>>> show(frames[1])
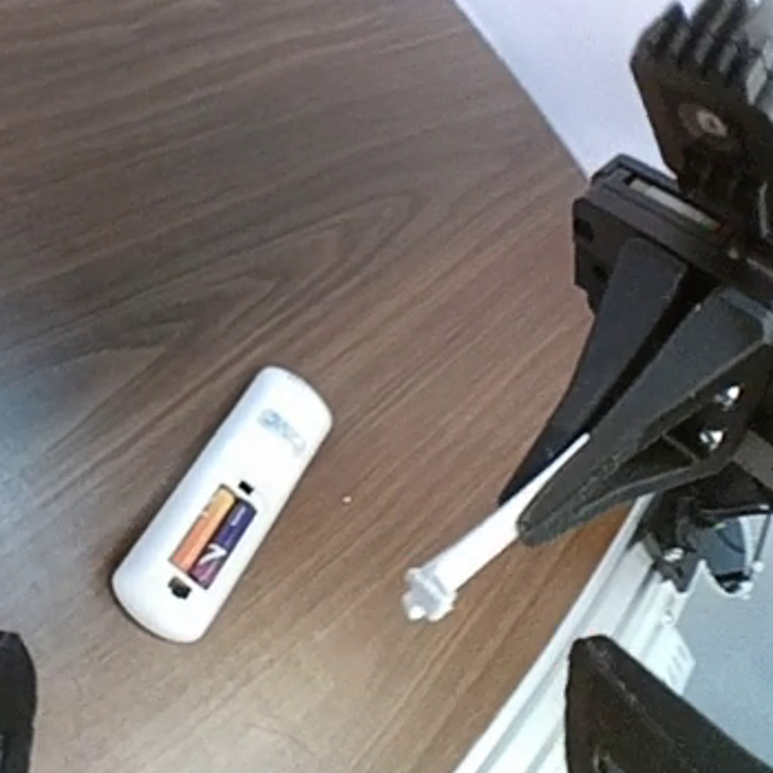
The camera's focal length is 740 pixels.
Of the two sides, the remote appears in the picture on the left.
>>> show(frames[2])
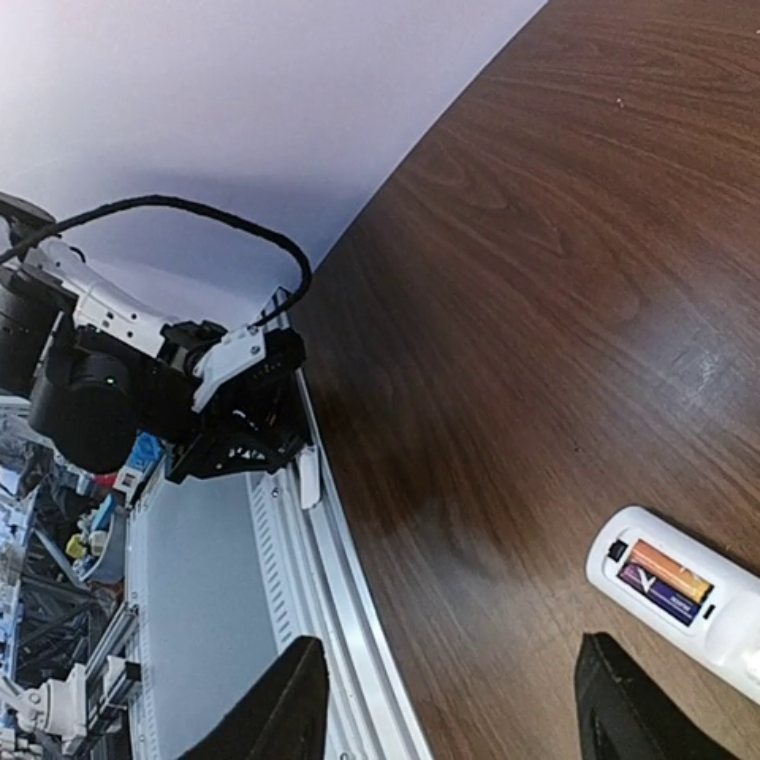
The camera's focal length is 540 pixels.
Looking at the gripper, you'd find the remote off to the right in this shot.
